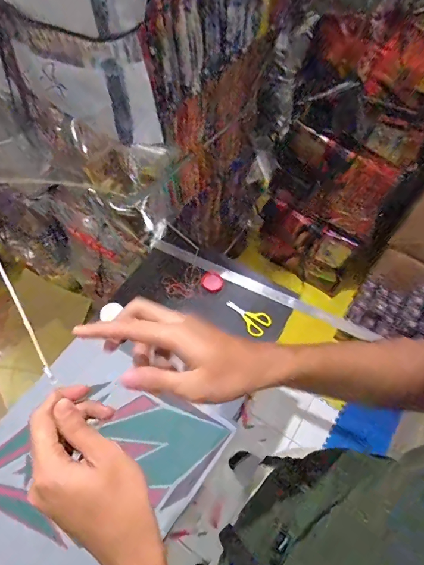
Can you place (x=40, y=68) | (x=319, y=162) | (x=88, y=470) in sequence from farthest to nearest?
(x=319, y=162), (x=40, y=68), (x=88, y=470)

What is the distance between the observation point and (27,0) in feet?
1.883

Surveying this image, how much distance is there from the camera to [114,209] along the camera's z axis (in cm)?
92.5

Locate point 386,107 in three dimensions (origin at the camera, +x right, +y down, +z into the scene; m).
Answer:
(0.462, -0.466, 0.979)

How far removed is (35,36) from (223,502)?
1.431 m

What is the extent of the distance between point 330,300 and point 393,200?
588mm

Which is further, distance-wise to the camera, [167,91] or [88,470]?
[167,91]

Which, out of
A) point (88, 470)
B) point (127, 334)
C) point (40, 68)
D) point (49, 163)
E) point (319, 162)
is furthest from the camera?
point (319, 162)

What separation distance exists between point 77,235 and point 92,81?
58.3 centimetres

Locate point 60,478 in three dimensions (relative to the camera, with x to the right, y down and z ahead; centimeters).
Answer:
(-10.8, 14.0, 26.3)

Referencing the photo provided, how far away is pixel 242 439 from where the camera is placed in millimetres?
1436

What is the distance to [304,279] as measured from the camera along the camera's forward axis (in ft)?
5.951

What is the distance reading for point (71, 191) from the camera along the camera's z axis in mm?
965

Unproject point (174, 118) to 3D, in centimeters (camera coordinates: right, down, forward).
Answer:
(-8.4, -37.2, 83.4)

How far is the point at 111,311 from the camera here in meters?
0.807

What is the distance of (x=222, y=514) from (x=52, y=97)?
135.4cm

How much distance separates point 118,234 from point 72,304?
0.627m

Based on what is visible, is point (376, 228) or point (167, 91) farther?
point (376, 228)

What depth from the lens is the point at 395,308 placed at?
150.1 cm

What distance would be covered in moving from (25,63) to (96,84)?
5.92 inches

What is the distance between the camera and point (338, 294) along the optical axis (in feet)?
5.883

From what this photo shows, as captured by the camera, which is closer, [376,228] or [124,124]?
[124,124]

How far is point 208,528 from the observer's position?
125.6cm
